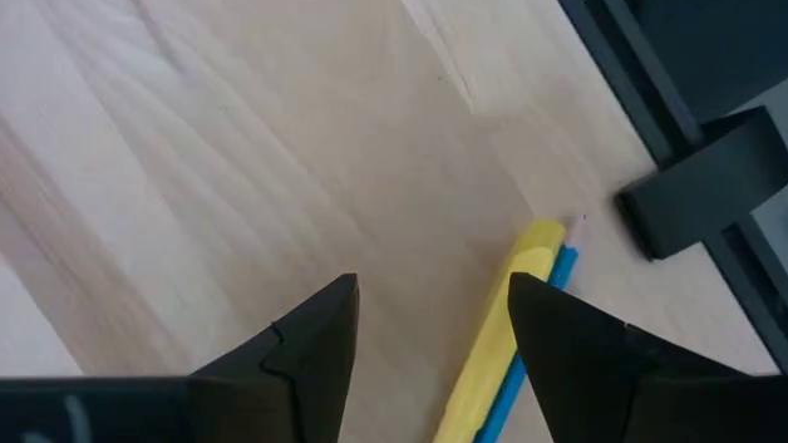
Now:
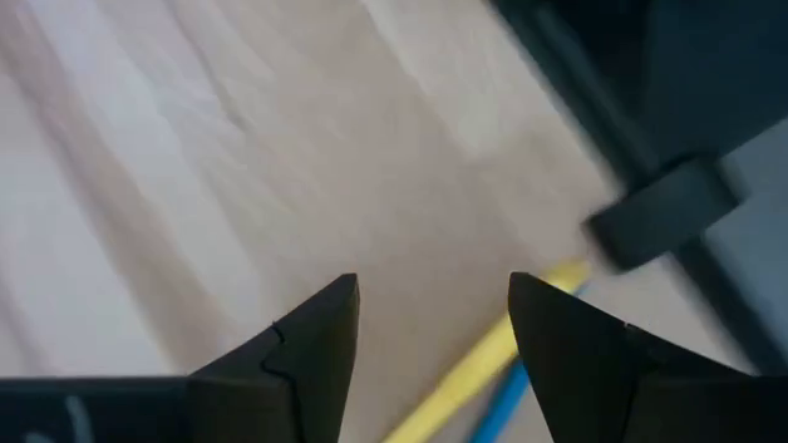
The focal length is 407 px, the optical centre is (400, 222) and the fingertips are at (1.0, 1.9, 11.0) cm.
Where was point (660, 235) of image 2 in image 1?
[696, 220]
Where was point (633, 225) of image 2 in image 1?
[667, 204]
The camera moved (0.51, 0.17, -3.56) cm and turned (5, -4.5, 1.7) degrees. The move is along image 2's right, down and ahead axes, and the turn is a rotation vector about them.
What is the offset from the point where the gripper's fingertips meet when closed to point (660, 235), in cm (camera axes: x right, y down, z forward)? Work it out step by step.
In image 1: (696, 220)
Lens distortion: small
Without the rotation = (696, 220) rotated by (-5, 4.5, -1.7) degrees = (749, 247)
Disparity in x = 749 - 660 = 89 px
Pixels from centre = 749 - 400 = 349 px
Depth = (focal length · move right - pixels from centre · move ahead) / disparity = (407 · 0.51 - 349 · (-3.56)) / 89 = (207.57 - (-1242.44)) / 89 = 1450.01 / 89 = 16.3 cm
Right of the camera = (x - centre x) · depth / focal length = (660 - 400) · 16.3 / 407 = 10.4 cm
Down from the camera = (y - centre y) · depth / focal length = (235 - 222) · 16.3 / 407 = 0.5 cm
From the fingertips = (right, down, depth) - fingertips = (10.4, 0.5, 16.3) - (1.0, 1.9, 11.0) = (9.4, -1.4, 5.3) cm
Between the fingers? no
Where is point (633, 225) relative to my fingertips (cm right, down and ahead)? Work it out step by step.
In image 1: (667, 204)
Lens distortion: small
Without the rotation = (667, 204) rotated by (-5, 4.5, -1.7) degrees = (715, 231)
Disparity in x = 715 - 633 = 82 px
Pixels from centre = 715 - 400 = 315 px
Depth = (focal length · move right - pixels from centre · move ahead) / disparity = (407 · 0.51 - 315 · (-3.56)) / 82 = (207.57 - (-1121.4)) / 82 = 1328.97 / 82 = 16.2 cm
Right of the camera = (x - centre x) · depth / focal length = (633 - 400) · 16.2 / 407 = 9.3 cm
Down from the camera = (y - centre y) · depth / focal length = (225 - 222) · 16.2 / 407 = 0.1 cm
From the fingertips = (right, down, depth) - fingertips = (9.3, 0.1, 16.2) - (1.0, 1.9, 11.0) = (8.3, -1.8, 5.2) cm
Between the fingers? no
